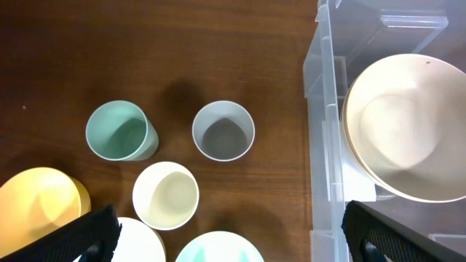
Counting pixel columns from the left edge, does the green cup at x=121, y=137 sit in a higher-numbered column than the pale yellow cup at x=44, y=197? -> yes
After a left-right flip of the image, is the white cup at x=223, y=129 to the left or right of the green cup at x=121, y=137? -> left
In a left-right mirrored copy of the photo, which side of the white cup at x=223, y=129 is the pale yellow cup at x=44, y=197 on, right or left? -> right
Turn the image a quarter turn counterclockwise. Which of the white cup at x=223, y=129 or the pale yellow cup at x=44, y=197 would then be further left? -> the white cup
